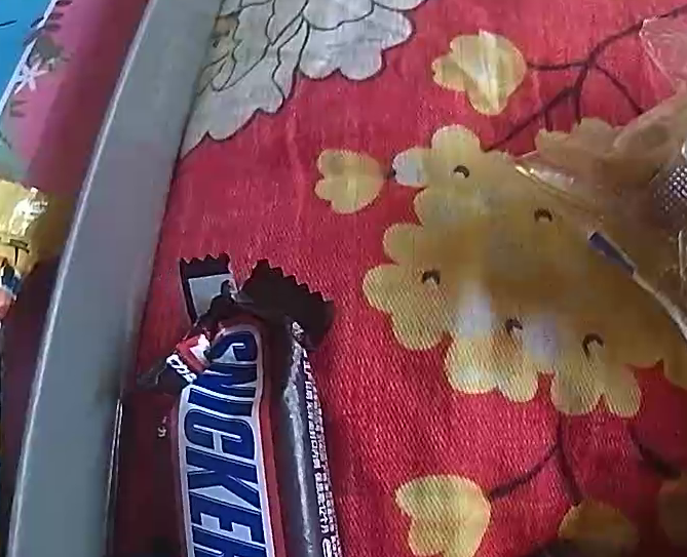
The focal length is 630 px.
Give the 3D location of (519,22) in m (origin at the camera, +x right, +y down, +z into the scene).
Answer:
(0.041, -0.063, 0.141)

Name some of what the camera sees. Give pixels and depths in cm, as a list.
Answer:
- grey box (117,176): 11.7 cm
- red floral blanket (589,94): 12.8 cm

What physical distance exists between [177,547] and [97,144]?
74 millimetres

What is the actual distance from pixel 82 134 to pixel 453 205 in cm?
9.3

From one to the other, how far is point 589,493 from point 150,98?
11.8 cm

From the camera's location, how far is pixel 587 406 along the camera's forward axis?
0.105 metres

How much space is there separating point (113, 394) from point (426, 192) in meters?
0.072

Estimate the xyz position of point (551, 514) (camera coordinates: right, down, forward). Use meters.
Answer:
(0.036, 0.040, 0.099)

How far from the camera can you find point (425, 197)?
0.124m

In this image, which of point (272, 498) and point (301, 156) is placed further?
point (301, 156)

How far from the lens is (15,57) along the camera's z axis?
16.8 cm

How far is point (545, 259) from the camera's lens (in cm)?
11.4

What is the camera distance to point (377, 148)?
13.2 centimetres

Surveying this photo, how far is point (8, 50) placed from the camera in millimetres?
171

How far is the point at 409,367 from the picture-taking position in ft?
0.362

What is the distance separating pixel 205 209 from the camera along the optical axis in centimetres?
13.6

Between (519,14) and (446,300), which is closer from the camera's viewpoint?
(446,300)
